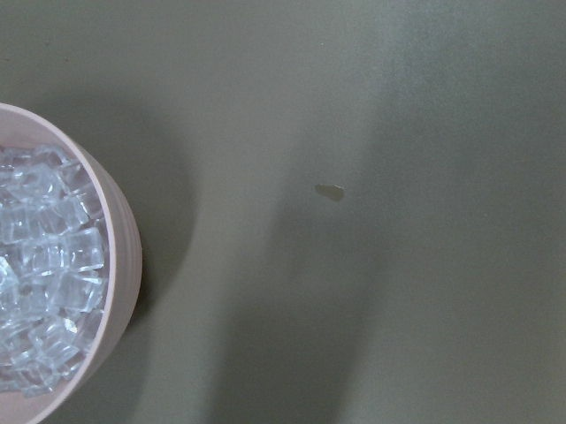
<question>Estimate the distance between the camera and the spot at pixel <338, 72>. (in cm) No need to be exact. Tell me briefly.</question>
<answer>About 31 cm from the camera.</answer>
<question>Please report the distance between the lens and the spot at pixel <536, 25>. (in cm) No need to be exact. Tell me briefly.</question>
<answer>29 cm or so.</answer>
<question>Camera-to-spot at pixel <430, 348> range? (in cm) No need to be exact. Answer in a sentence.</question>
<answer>It's 28 cm away.</answer>
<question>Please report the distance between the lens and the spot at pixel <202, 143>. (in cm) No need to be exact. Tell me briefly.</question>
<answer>Maybe 33 cm.</answer>
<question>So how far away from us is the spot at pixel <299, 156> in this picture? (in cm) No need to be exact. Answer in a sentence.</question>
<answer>The depth is 31 cm.</answer>
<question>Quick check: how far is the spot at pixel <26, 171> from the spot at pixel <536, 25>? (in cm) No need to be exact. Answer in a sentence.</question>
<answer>They're about 37 cm apart.</answer>
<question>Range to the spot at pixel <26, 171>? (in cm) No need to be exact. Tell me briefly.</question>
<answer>Roughly 28 cm from the viewpoint.</answer>
